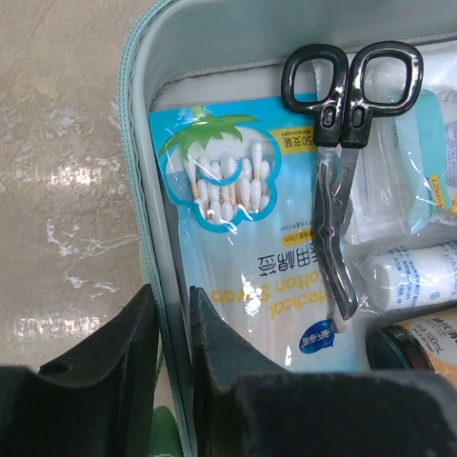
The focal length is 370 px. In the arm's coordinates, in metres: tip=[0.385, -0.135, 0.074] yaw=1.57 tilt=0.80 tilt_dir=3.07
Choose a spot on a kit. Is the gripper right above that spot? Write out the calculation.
Kit: pixel (312, 176)
Spot straight below the gripper: (174, 292)
Gap right in the picture ≈ 0.072 m
Gap up in the picture ≈ 0.051 m
Picture right, in the arm's axes = (cos(yaw), sin(yaw)) = (cos(1.57), sin(1.57)) = (0.001, 1.000)
Picture up, in the arm's axes = (-sin(yaw), cos(yaw)) = (-1.000, 0.001)
Move = gap right * picture right + gap up * picture up = 0.072 * (0.001, 1.000) + 0.051 * (-1.000, 0.001) = (-0.051, 0.072) m
New position = tip + move = (0.385, -0.135) + (-0.051, 0.072) = (0.334, -0.063) m
Length of the move = sqrt((-0.051)^2 + 0.072^2) = 0.088 m
Lined up (within 0.02 m)? 0.088 >= 0.02, so no
